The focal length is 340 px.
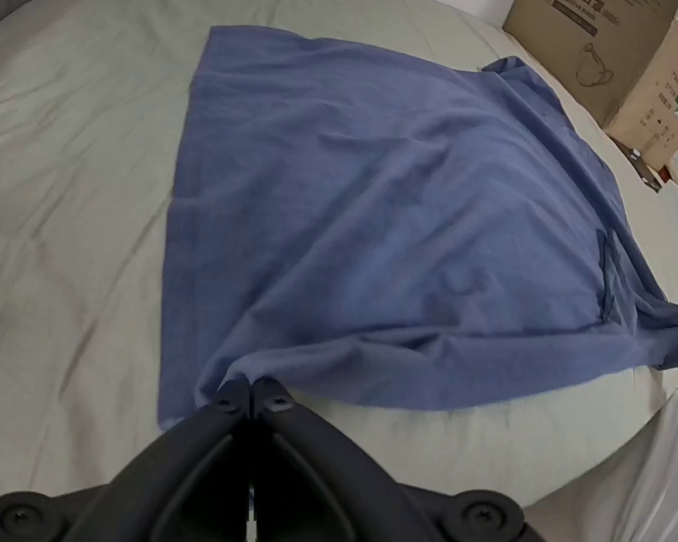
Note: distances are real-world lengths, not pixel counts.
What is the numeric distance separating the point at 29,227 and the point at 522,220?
41.5 cm

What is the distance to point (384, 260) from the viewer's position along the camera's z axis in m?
0.227

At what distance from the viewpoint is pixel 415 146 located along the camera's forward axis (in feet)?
0.976

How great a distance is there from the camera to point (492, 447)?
0.193 m

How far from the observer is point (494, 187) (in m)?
0.312

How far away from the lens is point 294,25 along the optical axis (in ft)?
1.345

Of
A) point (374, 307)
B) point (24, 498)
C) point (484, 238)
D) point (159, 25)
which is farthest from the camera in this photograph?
point (159, 25)

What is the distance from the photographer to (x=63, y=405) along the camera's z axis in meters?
0.125

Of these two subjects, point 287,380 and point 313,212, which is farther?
point 313,212

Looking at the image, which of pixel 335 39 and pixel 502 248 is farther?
pixel 335 39

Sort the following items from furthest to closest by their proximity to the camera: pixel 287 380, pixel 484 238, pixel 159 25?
pixel 159 25 > pixel 484 238 > pixel 287 380

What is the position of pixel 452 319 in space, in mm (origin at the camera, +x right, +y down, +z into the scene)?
(77, 33, 222)

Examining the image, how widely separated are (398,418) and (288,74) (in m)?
0.338

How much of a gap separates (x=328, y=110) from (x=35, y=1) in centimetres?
75.4

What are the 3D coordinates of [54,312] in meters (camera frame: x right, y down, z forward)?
(-0.159, 0.028, 0.143)

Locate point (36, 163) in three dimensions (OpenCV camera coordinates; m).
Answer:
(-0.236, -0.085, 0.180)

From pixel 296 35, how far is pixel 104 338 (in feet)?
1.349

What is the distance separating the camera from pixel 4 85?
0.207 meters

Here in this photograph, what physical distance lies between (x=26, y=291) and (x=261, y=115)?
0.239m

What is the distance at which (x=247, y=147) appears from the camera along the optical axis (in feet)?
0.814

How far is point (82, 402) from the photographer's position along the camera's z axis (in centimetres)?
13.0

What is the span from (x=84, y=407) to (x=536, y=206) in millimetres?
415
